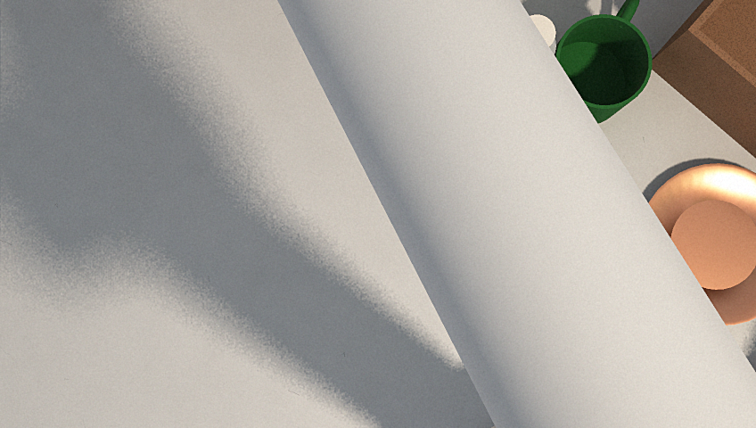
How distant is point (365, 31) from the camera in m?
0.31

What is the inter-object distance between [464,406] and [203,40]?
41.9 cm

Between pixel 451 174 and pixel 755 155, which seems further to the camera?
pixel 755 155

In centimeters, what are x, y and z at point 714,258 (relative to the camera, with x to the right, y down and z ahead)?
(31.1, 4.1, 88.7)

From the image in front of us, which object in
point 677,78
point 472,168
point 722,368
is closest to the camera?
point 722,368

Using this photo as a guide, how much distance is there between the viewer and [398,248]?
891mm

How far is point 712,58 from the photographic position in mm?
797

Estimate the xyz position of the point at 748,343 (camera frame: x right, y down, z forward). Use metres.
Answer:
(0.341, 0.119, 0.884)

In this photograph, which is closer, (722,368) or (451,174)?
(722,368)

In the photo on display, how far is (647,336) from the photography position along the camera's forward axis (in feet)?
0.86

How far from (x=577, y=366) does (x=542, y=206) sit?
0.05 meters

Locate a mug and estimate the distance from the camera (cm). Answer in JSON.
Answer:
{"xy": [606, 60], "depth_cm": 90.3}

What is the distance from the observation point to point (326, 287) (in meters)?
0.89

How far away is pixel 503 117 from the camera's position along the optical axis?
291 mm

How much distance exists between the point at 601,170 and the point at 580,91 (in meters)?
0.63

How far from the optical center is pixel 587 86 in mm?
901

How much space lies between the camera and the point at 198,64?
90.6 centimetres

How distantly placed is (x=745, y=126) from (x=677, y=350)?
0.65m
